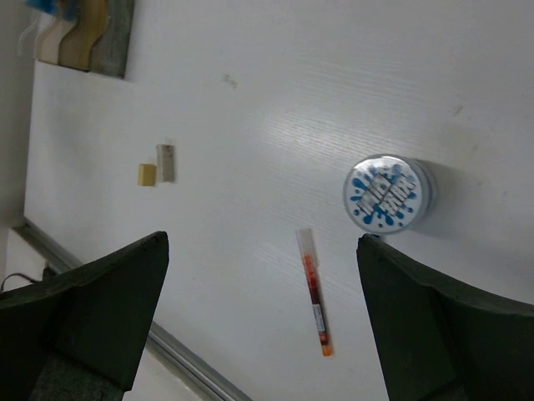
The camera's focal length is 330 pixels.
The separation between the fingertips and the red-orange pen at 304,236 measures 8.7 inches.
